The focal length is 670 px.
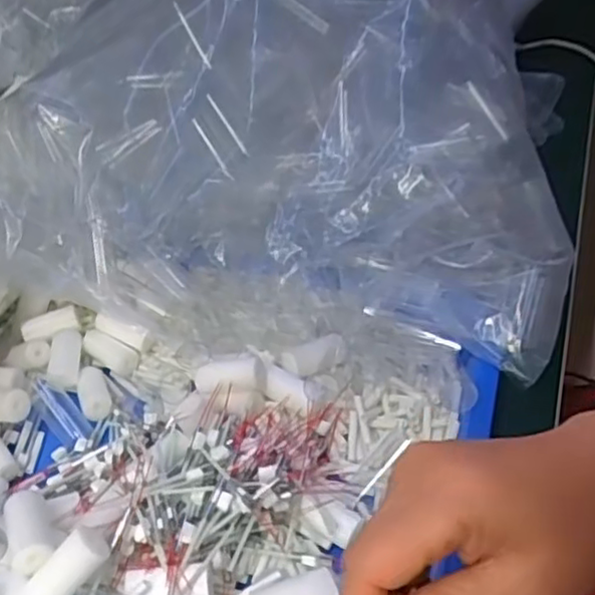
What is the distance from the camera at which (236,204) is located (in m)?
0.449

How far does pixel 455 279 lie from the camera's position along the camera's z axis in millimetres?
439

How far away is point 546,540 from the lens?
9.28 inches

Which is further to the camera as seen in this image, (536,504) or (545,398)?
(545,398)

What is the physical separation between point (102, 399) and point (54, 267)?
9.0cm

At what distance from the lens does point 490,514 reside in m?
0.231

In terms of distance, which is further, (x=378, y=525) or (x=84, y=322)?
(x=84, y=322)

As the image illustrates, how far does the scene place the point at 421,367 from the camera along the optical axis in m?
0.439

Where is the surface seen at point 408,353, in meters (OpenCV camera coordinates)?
(0.072, 0.037, 0.447)

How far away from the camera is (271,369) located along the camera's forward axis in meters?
0.425

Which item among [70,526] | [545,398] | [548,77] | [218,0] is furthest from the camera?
[548,77]

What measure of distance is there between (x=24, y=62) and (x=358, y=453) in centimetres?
63.0

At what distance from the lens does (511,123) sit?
49.7cm

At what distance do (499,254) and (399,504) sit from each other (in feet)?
0.759

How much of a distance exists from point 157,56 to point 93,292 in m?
0.199

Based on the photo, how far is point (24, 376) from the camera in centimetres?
44.4

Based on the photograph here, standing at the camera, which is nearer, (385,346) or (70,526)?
(70,526)

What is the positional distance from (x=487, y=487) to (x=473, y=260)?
0.221 metres

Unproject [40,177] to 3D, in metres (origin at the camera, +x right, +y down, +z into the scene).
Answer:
(-0.179, -0.084, 0.457)

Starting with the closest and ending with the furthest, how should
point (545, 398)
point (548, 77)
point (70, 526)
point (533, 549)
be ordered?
point (533, 549) < point (70, 526) < point (545, 398) < point (548, 77)

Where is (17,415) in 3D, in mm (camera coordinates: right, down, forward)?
(-172, 73, 396)

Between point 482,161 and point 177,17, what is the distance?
0.763 feet

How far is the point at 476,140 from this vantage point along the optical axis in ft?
1.544
